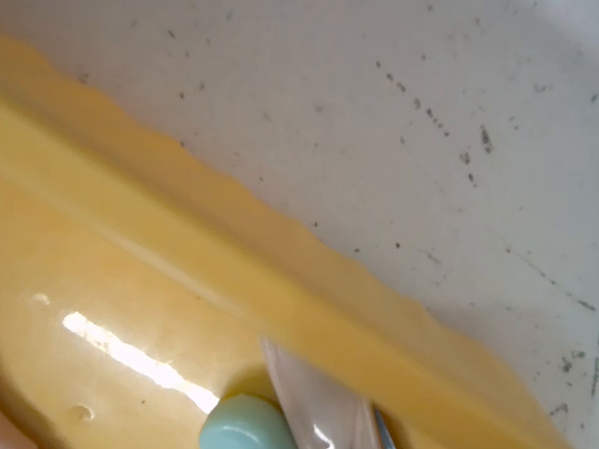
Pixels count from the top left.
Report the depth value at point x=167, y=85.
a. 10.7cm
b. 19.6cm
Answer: a.
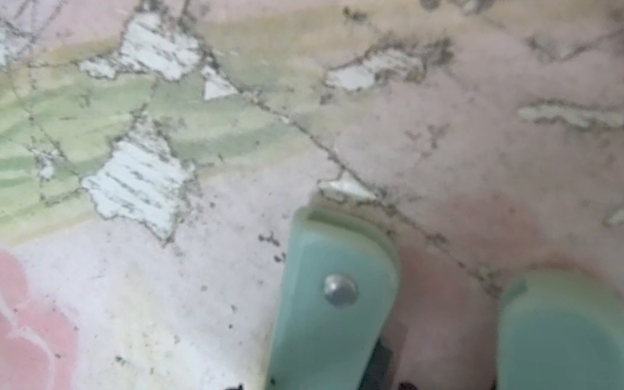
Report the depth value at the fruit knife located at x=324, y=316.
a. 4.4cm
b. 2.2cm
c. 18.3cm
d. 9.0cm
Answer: d.
